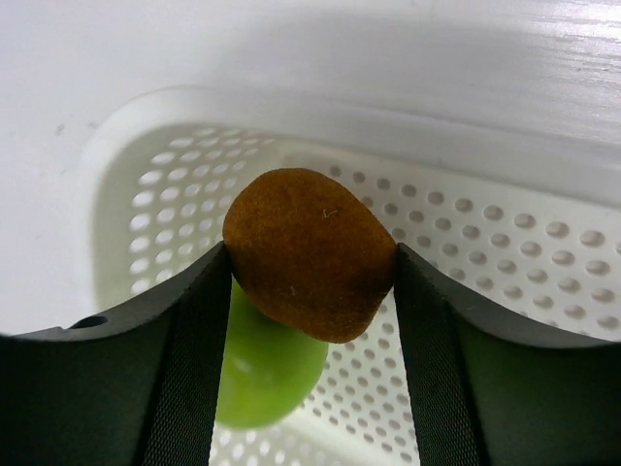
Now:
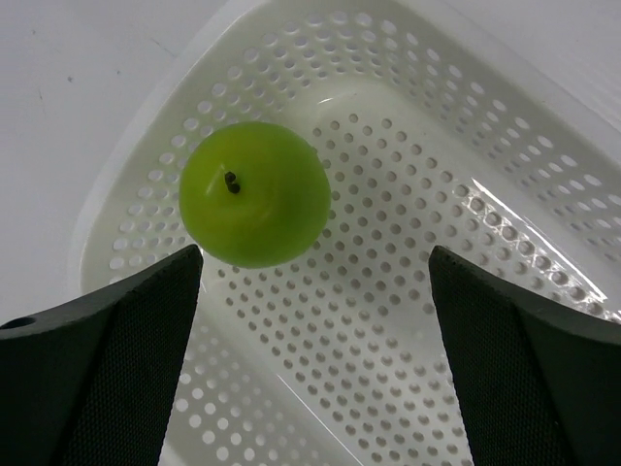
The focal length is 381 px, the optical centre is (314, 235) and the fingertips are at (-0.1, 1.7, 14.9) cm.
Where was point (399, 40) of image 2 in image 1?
[226, 134]
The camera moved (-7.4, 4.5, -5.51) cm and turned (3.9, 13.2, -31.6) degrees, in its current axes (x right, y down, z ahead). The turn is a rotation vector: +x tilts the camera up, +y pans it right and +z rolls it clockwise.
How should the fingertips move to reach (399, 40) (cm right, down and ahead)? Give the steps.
Same point in image 1: (226, 134)
Lens distortion: small
Without the rotation = (226, 134) rotated by (-3.9, -13.2, 31.6) degrees = (199, 98)
Disparity in x = 199 − 399 = -200 px
Pixels from centre = 199 − 314 = -115 px
Depth = (focal length × move right − pixels from centre × move ahead) / disparity = (381 × (-7.4) − (-115) × (-5.51)) / (-200) = (-2819.4 − 633.65) / (-200) = -3453.05 / (-200) = 17.3 cm
Right of the camera = (x − centre x) × depth / focal length = (399 − 314) × 17.3 / 381 = 3.9 cm
Down from the camera = (y − centre y) × depth / focal length = (40 − 235) × 17.3 / 381 = -8.9 cm
From the fingertips = (right, down, depth) − fingertips = (3.9, -8.9, 17.3) − (-0.1, 1.7, 14.9) = (4.0, -10.6, 2.4) cm
Is that point where the fingertips would close? no
